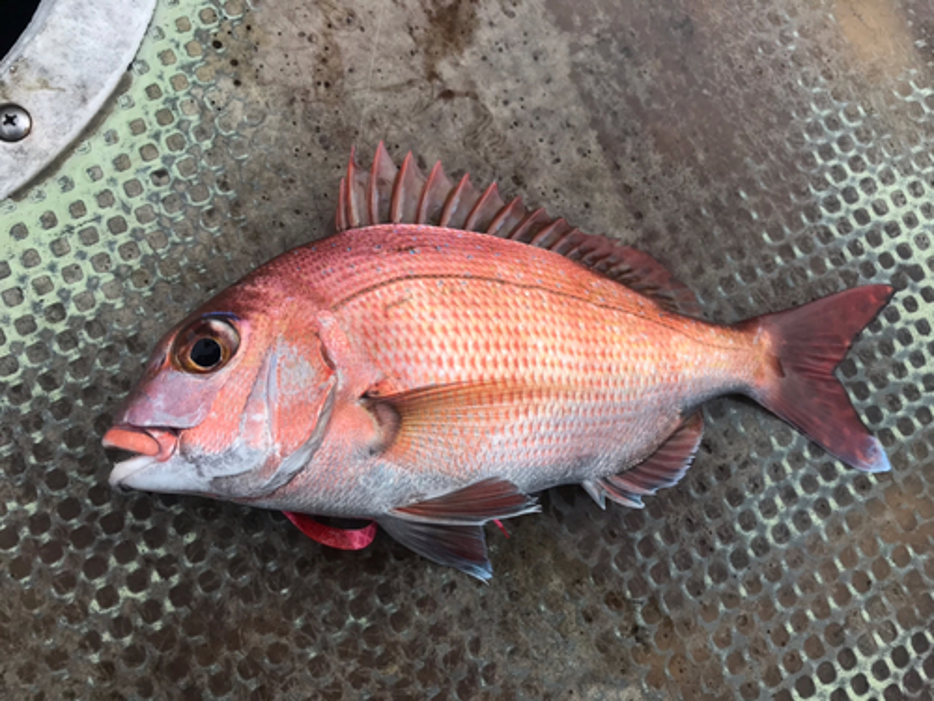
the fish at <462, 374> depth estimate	34 cm.
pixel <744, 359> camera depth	40 cm.
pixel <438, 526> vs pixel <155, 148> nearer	Pixel <438, 526>.
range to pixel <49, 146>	40 cm.
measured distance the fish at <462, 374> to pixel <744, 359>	14 cm.
